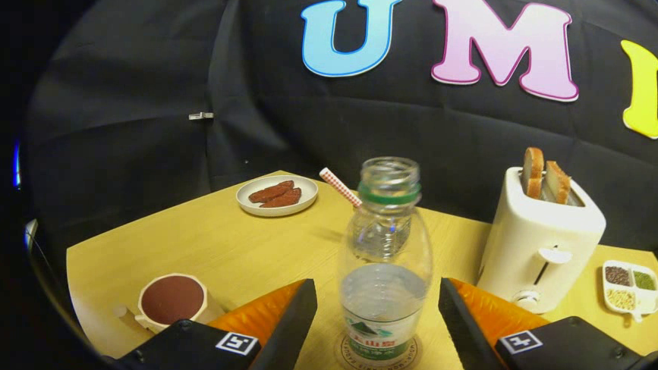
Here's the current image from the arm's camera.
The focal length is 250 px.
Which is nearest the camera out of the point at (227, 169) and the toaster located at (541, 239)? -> the toaster located at (541, 239)
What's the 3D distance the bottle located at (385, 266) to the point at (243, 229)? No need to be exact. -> 17in
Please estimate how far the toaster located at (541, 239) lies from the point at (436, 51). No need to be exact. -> 20in
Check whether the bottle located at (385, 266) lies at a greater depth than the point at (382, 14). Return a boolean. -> false
